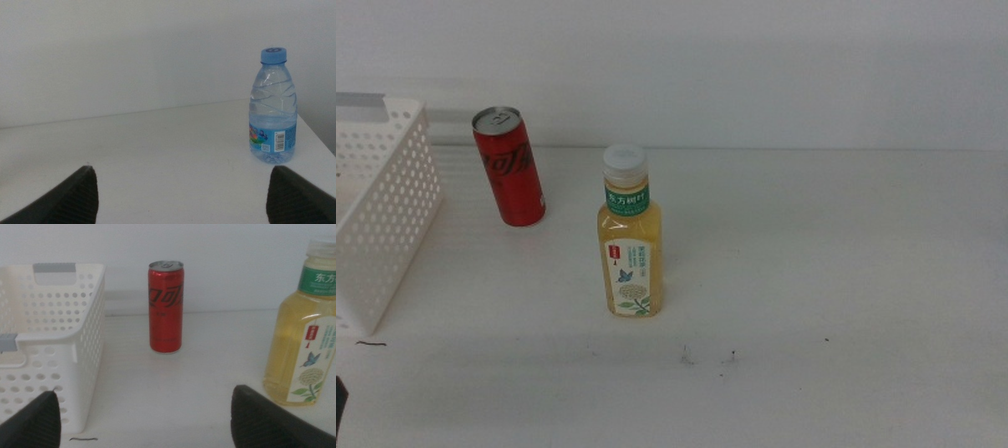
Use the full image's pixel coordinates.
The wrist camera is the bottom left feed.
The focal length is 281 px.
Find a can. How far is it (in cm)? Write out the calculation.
Location: (165, 307)
Endpoints: (166, 261), (166, 352)
Span in pixels = 352 − 261 = 91 px
True span ≈ 15.2 cm
Distance from the camera = focal length × true span / span in pixels = 281 × 15.2 / 91 = 46.9 cm
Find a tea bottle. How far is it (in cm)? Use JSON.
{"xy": [305, 330], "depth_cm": 30.4}
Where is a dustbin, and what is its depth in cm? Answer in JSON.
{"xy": [62, 305], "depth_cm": 49.4}
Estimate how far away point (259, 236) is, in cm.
57.1
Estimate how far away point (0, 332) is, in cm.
44.6
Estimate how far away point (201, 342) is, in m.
0.532
